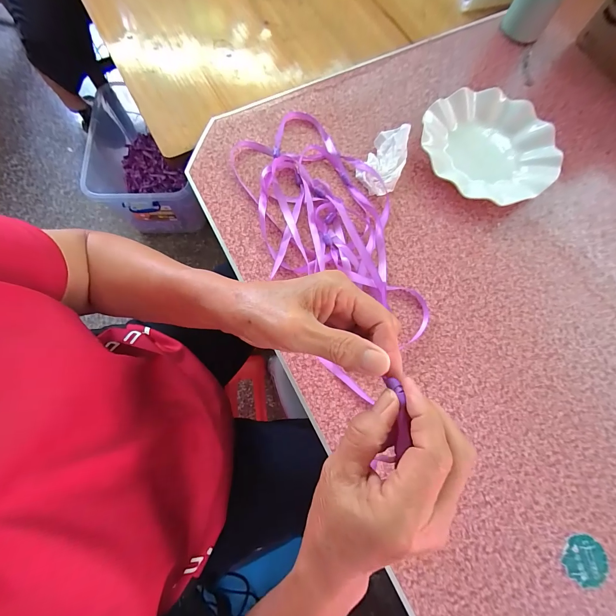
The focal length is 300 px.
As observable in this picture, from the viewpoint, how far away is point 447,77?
0.454 meters

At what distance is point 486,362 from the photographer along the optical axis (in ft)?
1.140

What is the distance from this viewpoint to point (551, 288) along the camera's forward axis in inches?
14.76

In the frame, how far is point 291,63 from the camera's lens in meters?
0.559

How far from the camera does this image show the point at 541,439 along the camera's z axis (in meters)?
0.328

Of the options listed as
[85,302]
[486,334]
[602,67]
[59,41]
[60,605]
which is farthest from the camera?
[59,41]

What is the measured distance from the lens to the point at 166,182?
108.1 centimetres

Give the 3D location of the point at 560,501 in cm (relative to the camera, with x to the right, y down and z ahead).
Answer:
(26.5, 20.3, 31.2)

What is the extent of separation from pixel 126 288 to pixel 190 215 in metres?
0.933

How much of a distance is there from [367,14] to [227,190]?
416 mm

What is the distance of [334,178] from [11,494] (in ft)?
1.361

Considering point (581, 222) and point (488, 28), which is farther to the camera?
point (488, 28)

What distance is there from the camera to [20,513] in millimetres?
155

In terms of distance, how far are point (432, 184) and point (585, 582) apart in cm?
46.4

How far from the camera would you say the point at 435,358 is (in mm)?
347

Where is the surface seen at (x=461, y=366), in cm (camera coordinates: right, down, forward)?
(17.8, 6.8, 34.6)

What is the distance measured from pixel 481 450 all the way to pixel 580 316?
8.24 inches

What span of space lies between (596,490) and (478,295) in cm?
23.6

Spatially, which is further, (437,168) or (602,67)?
(602,67)

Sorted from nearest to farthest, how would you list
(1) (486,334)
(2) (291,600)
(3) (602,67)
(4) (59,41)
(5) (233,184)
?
(2) (291,600), (1) (486,334), (5) (233,184), (3) (602,67), (4) (59,41)

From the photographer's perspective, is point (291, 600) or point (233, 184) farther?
point (233, 184)

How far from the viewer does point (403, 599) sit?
28.3cm

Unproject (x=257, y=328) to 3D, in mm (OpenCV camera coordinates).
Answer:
(-34, 14, 201)
